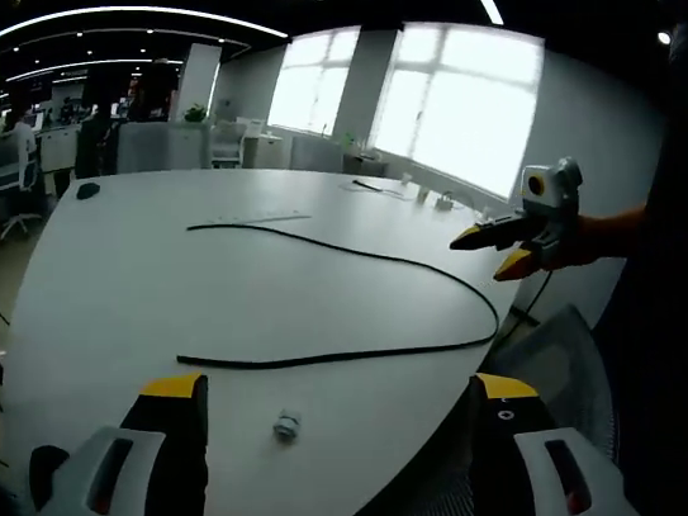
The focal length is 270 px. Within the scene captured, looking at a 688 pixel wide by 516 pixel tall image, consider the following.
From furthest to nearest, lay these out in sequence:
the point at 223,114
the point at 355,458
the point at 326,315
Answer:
the point at 223,114 > the point at 326,315 > the point at 355,458

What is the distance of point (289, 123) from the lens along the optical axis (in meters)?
4.228

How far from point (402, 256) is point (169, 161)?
100.1 cm

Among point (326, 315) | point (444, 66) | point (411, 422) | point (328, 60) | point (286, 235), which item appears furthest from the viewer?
point (328, 60)

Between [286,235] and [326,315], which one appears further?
[286,235]

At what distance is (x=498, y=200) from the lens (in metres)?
2.205

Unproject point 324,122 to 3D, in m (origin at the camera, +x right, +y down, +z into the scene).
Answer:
(-0.277, -2.036, 3.657)

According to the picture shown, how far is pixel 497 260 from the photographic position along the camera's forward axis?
0.890m

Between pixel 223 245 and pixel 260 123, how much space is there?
3621mm

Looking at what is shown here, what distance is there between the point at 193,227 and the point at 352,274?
36.4 cm

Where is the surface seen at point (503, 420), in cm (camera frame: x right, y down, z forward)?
(5.3, 5.4, 6.5)

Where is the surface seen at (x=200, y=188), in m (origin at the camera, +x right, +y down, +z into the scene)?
(-0.475, -0.233, 0.781)

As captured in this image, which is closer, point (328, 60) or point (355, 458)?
point (355, 458)

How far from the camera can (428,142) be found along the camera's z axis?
2655 mm

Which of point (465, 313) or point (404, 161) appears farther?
point (404, 161)

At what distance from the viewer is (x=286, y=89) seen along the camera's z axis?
4154 mm

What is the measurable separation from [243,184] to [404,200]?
2.761 ft

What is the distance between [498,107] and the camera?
2.010m

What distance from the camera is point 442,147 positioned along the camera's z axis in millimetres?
2557

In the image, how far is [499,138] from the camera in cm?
209.2

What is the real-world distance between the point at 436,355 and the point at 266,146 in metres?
3.794

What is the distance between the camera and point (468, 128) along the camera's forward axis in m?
2.301

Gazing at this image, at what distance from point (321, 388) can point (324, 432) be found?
0.188 ft
